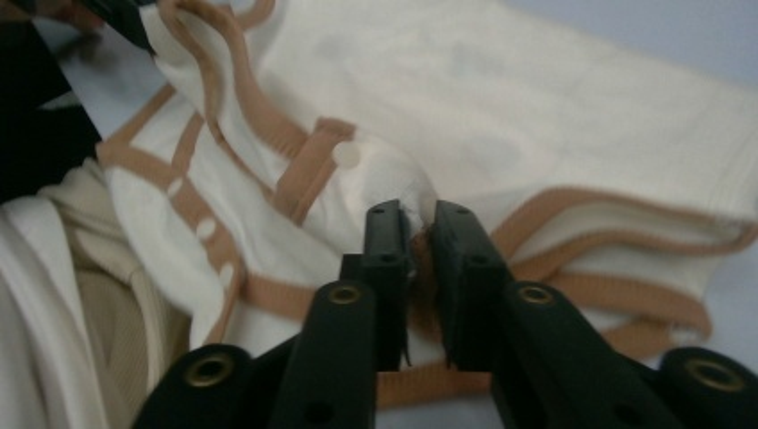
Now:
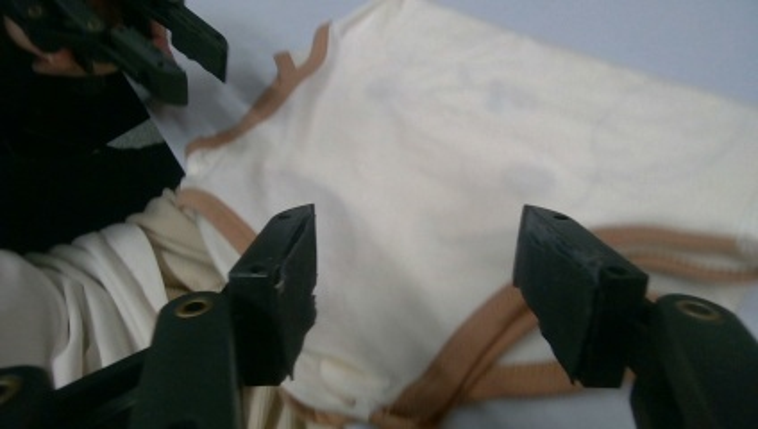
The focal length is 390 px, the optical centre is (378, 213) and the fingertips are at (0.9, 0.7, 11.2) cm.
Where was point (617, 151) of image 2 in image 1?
[585, 122]
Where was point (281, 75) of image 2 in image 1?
[224, 26]
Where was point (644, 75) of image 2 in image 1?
[613, 45]
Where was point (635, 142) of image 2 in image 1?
[604, 114]
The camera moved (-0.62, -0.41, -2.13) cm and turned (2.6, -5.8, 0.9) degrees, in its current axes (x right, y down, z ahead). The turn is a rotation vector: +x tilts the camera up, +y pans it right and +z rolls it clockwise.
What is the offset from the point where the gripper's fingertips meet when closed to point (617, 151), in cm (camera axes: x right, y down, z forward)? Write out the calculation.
Same point in image 1: (585, 122)
Lens distortion: small
Corrected for the turn = (585, 122) rotated by (-2.6, 5.8, -0.9) degrees = (635, 132)
Shift in y = 132 - 151 = -19 px
Pixels from centre = 132 - 213 = -81 px
Depth = (focal length * move down - pixels from centre * move ahead) / shift = (390 * (-0.41) - (-81) * (-2.13)) / (-19) = (-159.9 - 172.53) / (-19) = -332.43 / (-19) = 17.5 cm
Right of the camera = (x - centre x) * depth / focal length = (617 - 378) * 17.5 / 390 = 10.7 cm
Down from the camera = (y - centre y) * depth / focal length = (151 - 213) * 17.5 / 390 = -2.8 cm
From the fingertips = (right, down, depth) - fingertips = (10.7, -2.8, 17.5) - (0.9, 0.7, 11.2) = (9.8, -3.5, 6.3) cm
Would closing now pinch that exact spot? no
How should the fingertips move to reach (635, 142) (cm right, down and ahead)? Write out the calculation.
Same point in image 1: (604, 114)
Lens distortion: small
Corrected for the turn = (604, 114) rotated by (-2.6, 5.8, -0.9) degrees = (656, 123)
Shift in x = 656 - 635 = 21 px
Pixels from centre = 656 - 378 = 278 px
Depth = (focal length * move right - pixels from centre * move ahead) / shift = (390 * (-0.62) - 278 * (-2.13)) / 21 = (-241.8 - (-592.14)) / 21 = 350.34 / 21 = 16.7 cm
Right of the camera = (x - centre x) * depth / focal length = (635 - 378) * 16.7 / 390 = 11.0 cm
Down from the camera = (y - centre y) * depth / focal length = (142 - 213) * 16.7 / 390 = -3.0 cm
From the fingertips = (right, down, depth) - fingertips = (11.0, -3.0, 16.7) - (0.9, 0.7, 11.2) = (10.1, -3.7, 5.5) cm
Would closing now pinch that exact spot? no
